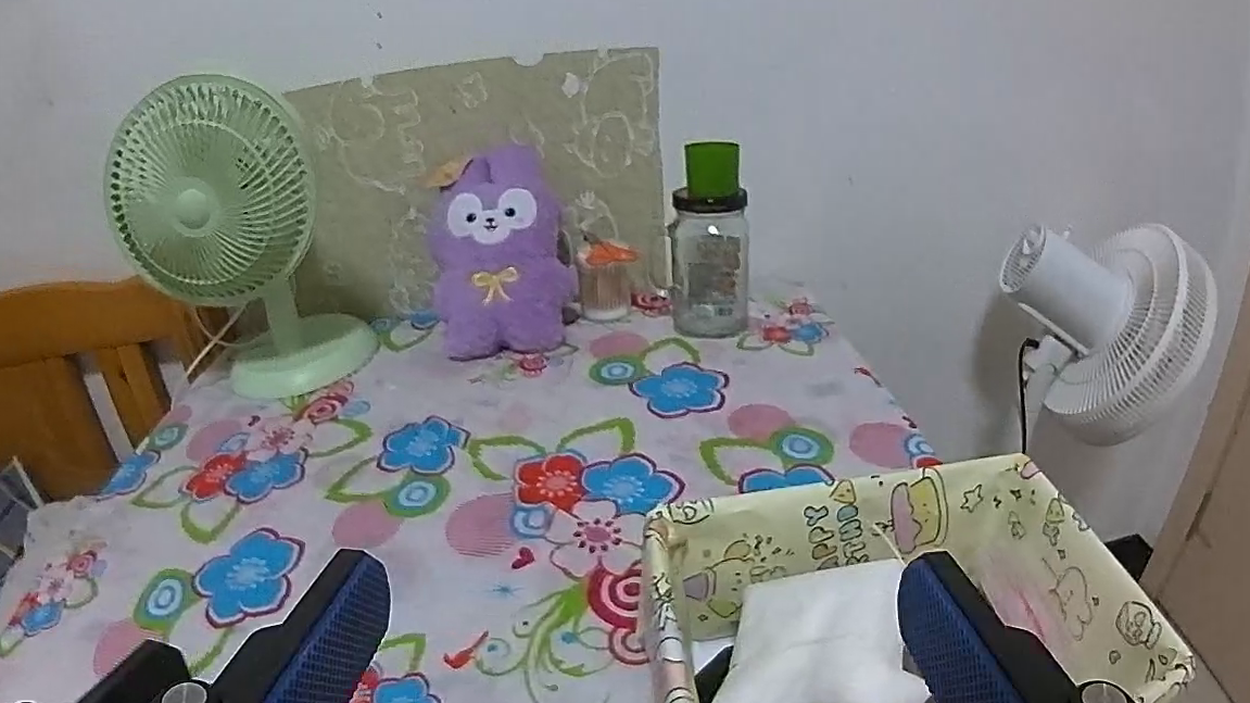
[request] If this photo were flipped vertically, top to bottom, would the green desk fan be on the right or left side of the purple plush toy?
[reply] left
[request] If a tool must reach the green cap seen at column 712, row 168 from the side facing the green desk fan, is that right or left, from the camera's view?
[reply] left
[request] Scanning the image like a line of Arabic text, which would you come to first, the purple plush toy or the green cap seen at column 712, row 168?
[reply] the green cap
